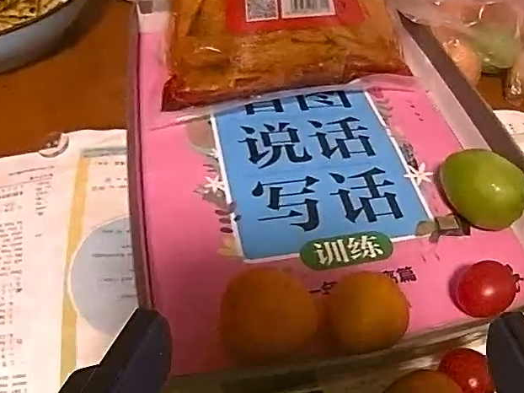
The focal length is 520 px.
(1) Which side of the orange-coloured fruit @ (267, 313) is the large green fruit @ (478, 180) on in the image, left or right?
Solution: Right
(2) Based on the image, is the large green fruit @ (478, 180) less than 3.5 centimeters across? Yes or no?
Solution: No
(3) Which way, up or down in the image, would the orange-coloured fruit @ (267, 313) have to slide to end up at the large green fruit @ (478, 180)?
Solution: Up
